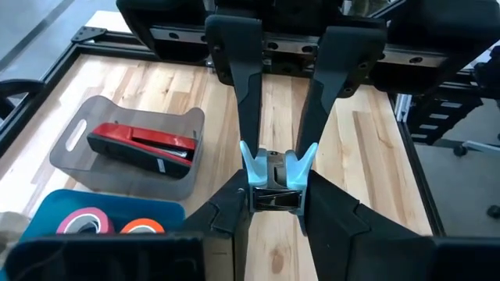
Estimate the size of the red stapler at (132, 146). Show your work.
Actual span: about 17.0 cm
Edge pixels: (86, 136), (191, 159)
Span in the image = sqrt((191 - 86)^2 + (159 - 136)^2) = 107 px
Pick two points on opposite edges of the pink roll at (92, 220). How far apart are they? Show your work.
Actual span: about 5.9 cm
Edge pixels: (63, 220), (110, 220)
Span in the image = 110 - 63 = 47 px
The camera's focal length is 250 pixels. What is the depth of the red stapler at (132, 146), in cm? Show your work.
Depth = focal length * actual span / span in the image = 250 * 17.0 / 107 = 39.7 cm
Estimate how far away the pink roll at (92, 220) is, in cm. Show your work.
Depth = focal length * actual span / span in the image = 250 * 5.9 / 47 = 31.4 cm
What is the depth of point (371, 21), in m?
0.13
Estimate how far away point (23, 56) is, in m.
1.84
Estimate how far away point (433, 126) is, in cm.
78.3
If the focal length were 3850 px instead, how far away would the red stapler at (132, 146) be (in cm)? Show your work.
Depth = focal length * actual span / span in the image = 3850 * 17.0 / 107 = 611.7 cm
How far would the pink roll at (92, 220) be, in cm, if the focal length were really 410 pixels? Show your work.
Depth = focal length * actual span / span in the image = 410 * 5.9 / 47 = 51.5 cm
